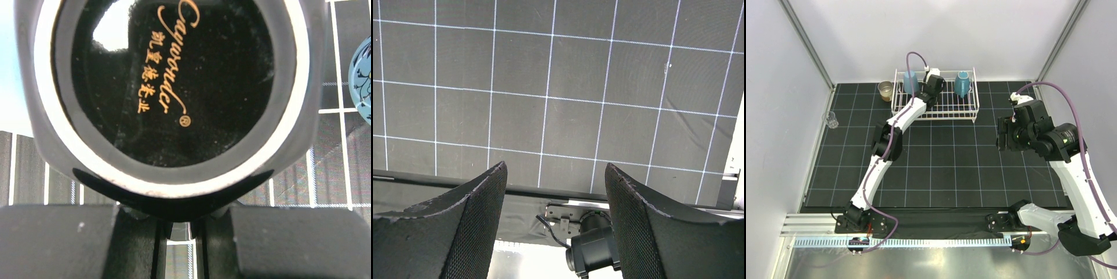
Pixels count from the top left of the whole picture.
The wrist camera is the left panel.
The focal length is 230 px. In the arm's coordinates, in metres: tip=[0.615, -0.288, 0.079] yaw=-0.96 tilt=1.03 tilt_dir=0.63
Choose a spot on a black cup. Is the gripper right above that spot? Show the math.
Black cup: pixel (174, 87)
Spot straight below the gripper: (180, 168)
Error right in the picture ≈ 0.001 m
Error up in the picture ≈ 0.024 m
Picture right, in the arm's axes = (cos(yaw), sin(yaw)) = (cos(-0.96), sin(-0.96)) = (0.574, -0.819)
Picture up, in the arm's axes = (-sin(yaw), cos(yaw)) = (0.819, 0.574)
Move = error right · picture right + error up · picture up = 0.001 · (0.574, -0.819) + 0.024 · (0.819, 0.574) = (0.020, 0.013) m
Goal = tip + move = (0.615, -0.288) + (0.020, 0.013) = (0.635, -0.275) m
Distance to move = √(0.020² + 0.013²) = 0.024 m
Lined up (within 0.02 m)? 0.024 ≥ 0.02, so no
